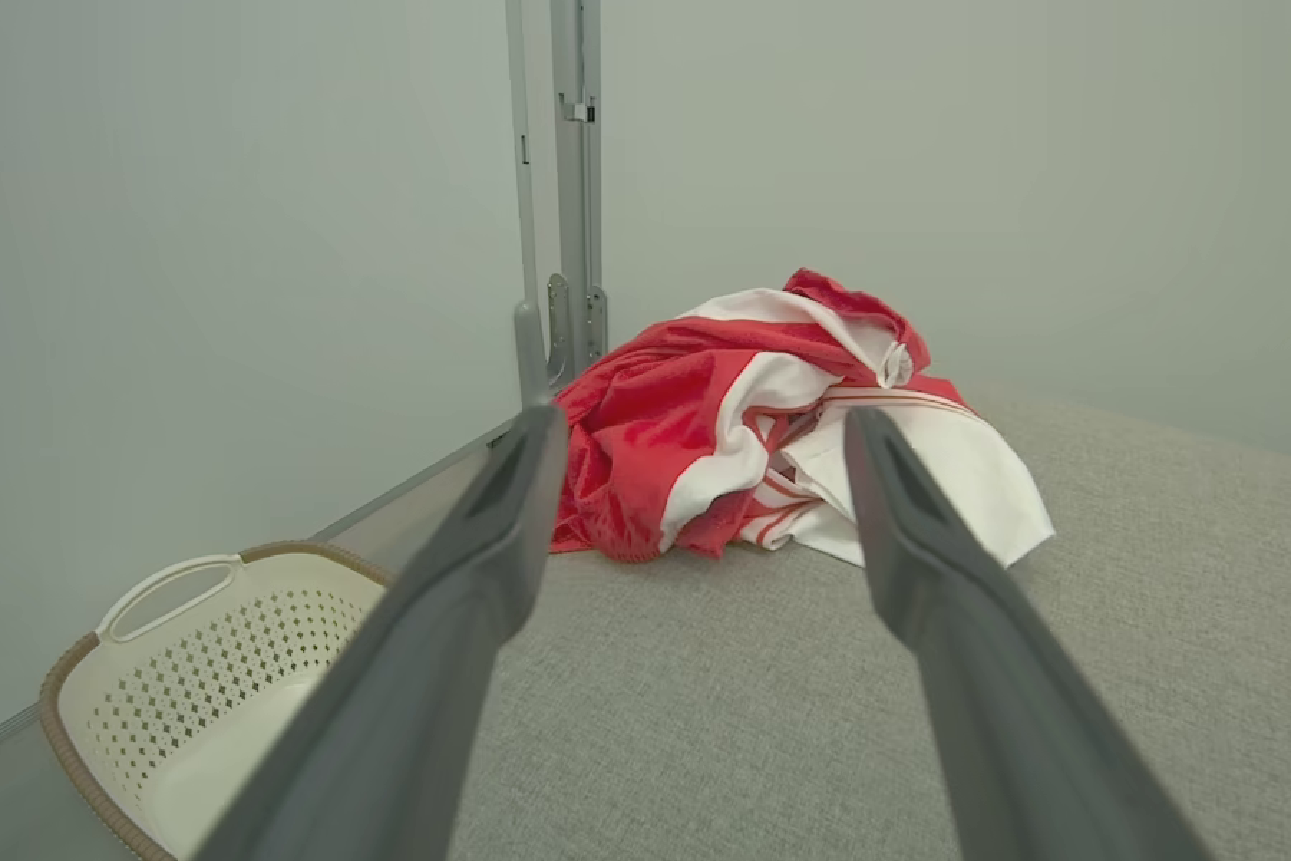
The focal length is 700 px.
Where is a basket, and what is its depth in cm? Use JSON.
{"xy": [182, 672], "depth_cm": 61.0}
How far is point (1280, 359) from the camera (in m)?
0.670
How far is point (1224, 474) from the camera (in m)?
0.402
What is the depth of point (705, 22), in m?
0.819
